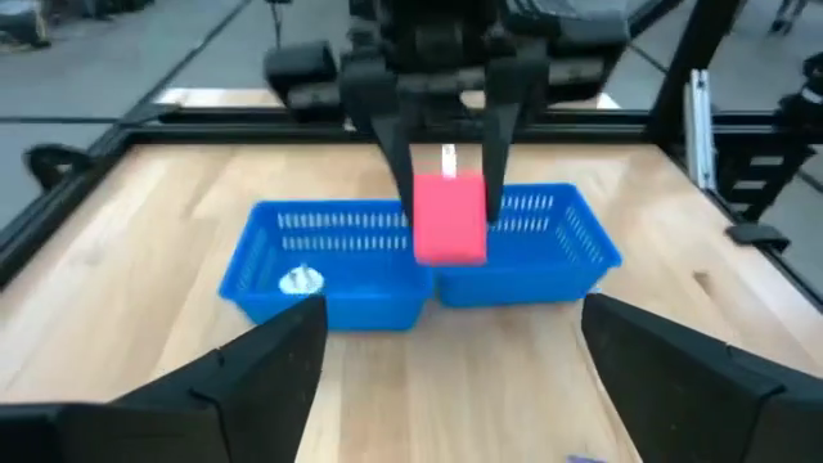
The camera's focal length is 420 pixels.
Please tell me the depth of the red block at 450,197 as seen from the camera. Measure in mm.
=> The camera is 188 mm from the red block at 450,197.
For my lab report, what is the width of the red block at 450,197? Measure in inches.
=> About 1.3 in, judging by the image.
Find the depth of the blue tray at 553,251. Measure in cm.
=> The camera is 41.1 cm from the blue tray at 553,251.
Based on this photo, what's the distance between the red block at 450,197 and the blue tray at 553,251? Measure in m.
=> I'd say 0.256 m.
